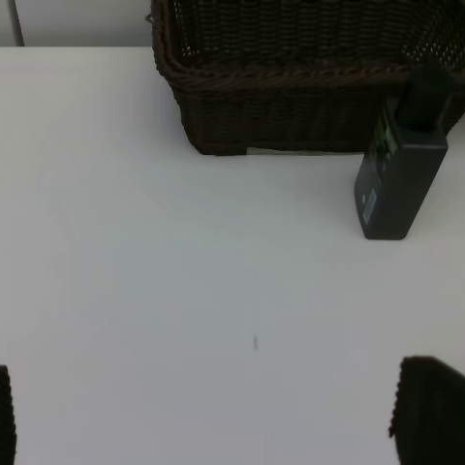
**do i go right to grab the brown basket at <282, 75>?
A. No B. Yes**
B

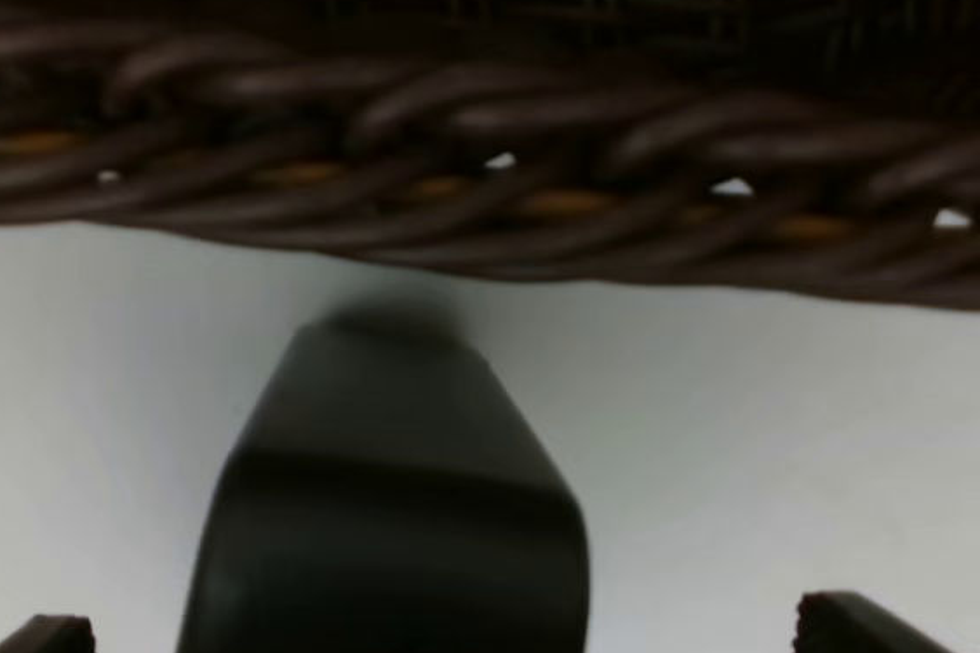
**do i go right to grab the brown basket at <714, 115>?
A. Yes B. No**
A

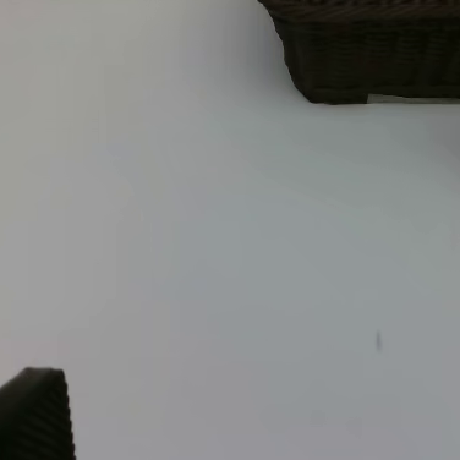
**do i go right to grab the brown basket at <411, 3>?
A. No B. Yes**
B

